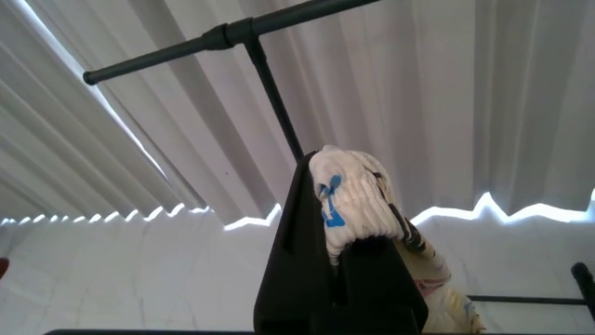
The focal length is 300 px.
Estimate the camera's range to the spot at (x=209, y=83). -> 113.3 centimetres.
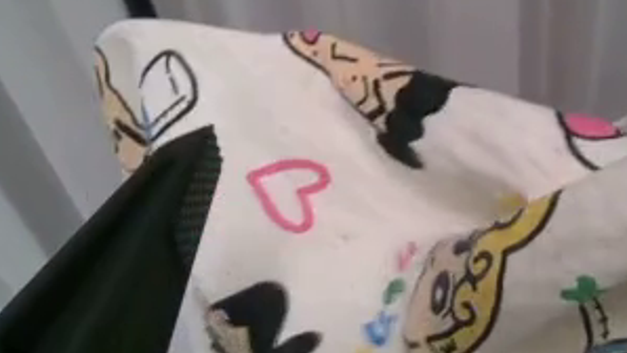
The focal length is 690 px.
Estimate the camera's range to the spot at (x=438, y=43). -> 115.7 centimetres.
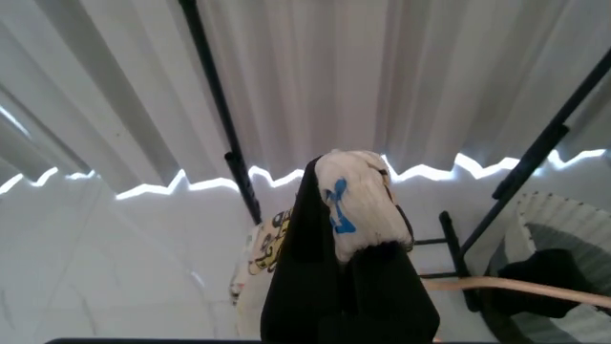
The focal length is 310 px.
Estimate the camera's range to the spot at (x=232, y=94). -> 116.5 centimetres.
